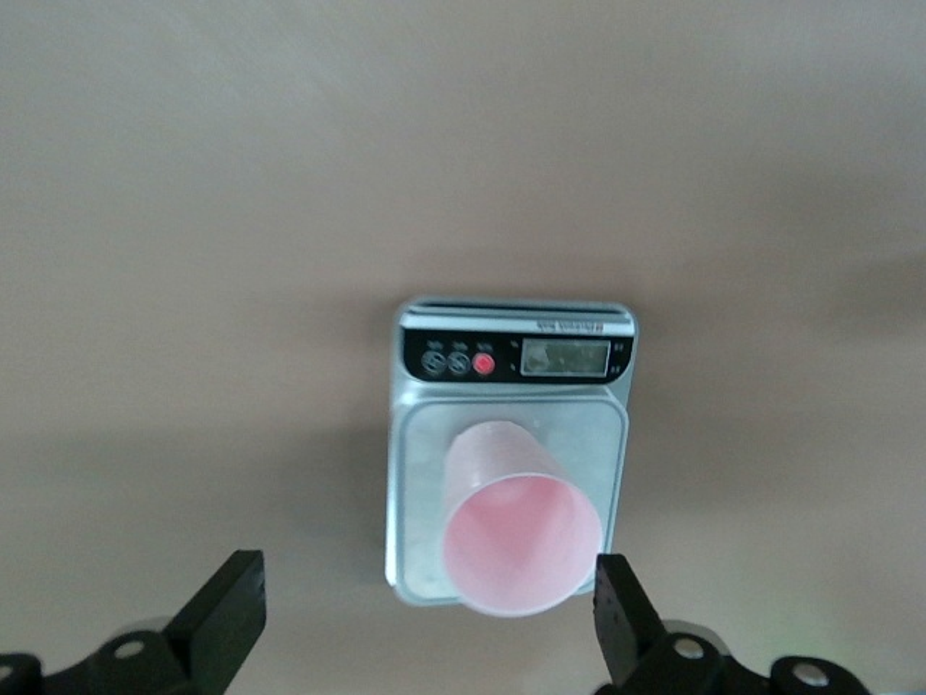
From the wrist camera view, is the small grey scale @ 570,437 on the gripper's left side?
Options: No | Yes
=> No
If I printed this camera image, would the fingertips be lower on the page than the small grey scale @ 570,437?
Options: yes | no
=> yes
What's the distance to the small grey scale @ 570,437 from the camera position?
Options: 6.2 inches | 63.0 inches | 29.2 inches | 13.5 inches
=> 13.5 inches
